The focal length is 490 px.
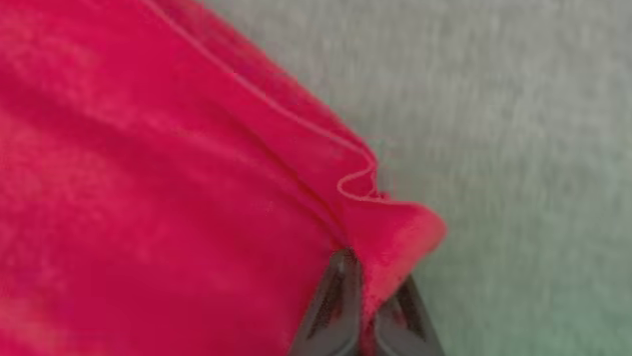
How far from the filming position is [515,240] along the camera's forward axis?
87 mm

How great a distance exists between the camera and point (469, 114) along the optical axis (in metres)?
0.10

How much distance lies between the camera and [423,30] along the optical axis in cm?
10.2

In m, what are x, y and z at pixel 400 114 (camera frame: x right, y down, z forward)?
(0.017, -0.013, 0.097)

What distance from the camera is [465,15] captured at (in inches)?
3.99

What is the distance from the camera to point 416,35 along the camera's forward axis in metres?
0.10

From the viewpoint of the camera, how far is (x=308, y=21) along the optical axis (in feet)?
0.35

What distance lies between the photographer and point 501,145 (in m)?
0.09

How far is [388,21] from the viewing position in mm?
103

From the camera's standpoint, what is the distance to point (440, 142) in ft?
0.31
